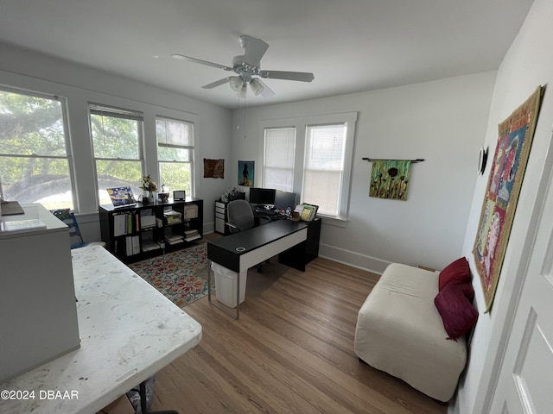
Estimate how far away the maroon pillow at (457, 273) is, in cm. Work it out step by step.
Endpoints: (438, 278), (470, 269)
Real size ~ 28.7 cm
Size in the image = sqrt((470 - 438)**2 + (278 - 269)**2) = 33 px
Focal length ~ 220 px
Distance = focal length * real size / size in the image = 220 * 28.7 / 33 = 191.3 cm
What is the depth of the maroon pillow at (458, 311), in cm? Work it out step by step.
Endpoints: (449, 284), (464, 336)
Real size ~ 36.0 cm
Size in the image = sqrt((464 - 449)**2 + (336 - 284)**2) = 54 px
Distance = focal length * real size / size in the image = 220 * 36.0 / 54 = 146.7 cm
